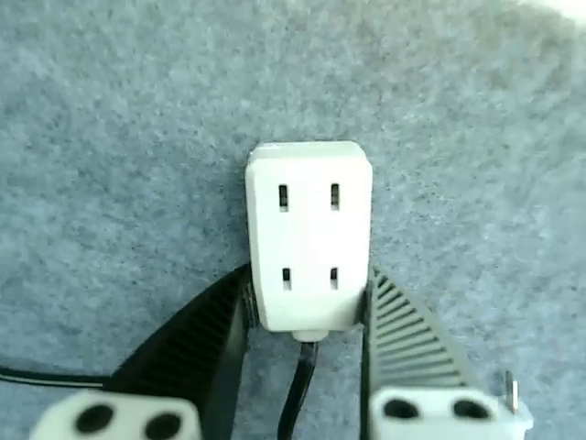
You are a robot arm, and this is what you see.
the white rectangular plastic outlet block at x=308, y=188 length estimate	6.1 centimeters
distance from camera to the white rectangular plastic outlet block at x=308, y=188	10.7 centimeters
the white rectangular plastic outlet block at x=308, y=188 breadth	3.3 centimeters
